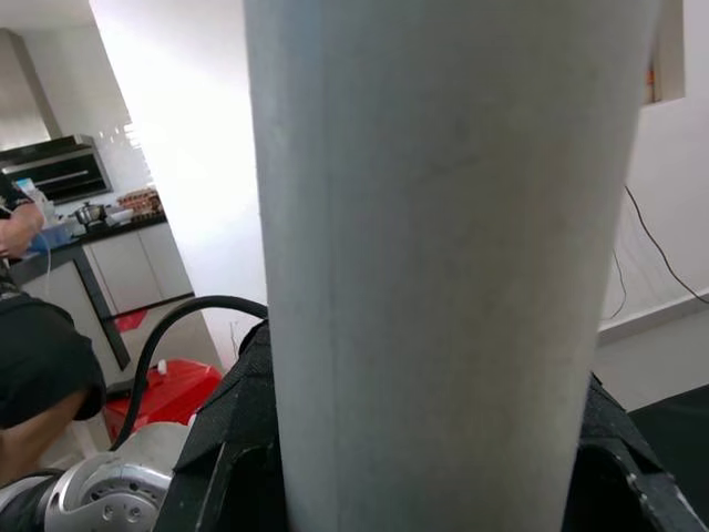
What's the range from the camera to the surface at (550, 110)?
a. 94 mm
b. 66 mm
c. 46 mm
c.
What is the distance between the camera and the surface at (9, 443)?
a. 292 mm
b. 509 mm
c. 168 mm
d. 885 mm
d.
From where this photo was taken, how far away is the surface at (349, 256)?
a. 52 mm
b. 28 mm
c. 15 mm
a.
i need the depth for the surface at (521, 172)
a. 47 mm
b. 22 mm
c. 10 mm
a.
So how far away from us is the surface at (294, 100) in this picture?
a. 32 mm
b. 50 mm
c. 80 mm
b.
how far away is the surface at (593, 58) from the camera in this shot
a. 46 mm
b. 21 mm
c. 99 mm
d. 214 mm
a.
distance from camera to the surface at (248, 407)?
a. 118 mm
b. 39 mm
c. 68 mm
c.
